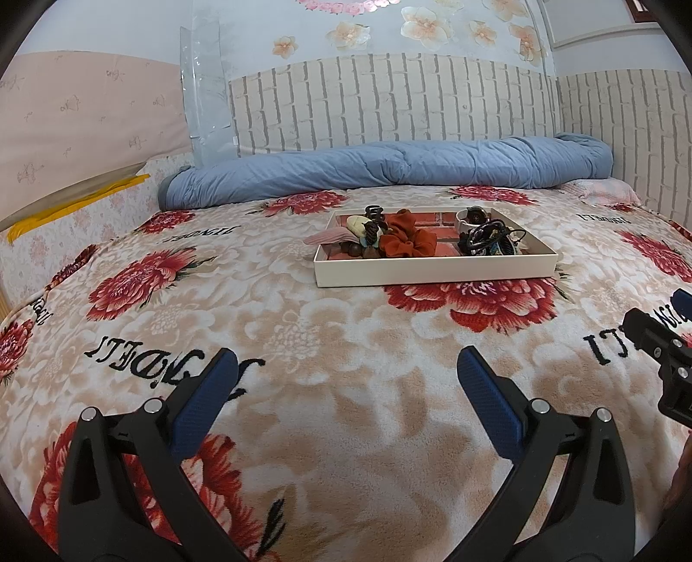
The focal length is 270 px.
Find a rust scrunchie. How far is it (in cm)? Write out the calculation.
Position in the image: (405, 241)
Endpoints: (386, 233), (434, 233)
Apparent size = 434 − 386 = 48 px
True size ≈ 6.9 cm
Distance from the camera = focal length × true size ÷ apparent size = 270 × 6.9 ÷ 48 = 38.8 cm
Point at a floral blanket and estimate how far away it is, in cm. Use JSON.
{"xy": [347, 445], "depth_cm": 14.6}
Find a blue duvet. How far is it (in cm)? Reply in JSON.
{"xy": [530, 162], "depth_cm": 74.9}
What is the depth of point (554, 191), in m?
0.765
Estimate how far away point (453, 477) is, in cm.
11.4
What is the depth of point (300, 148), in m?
1.208
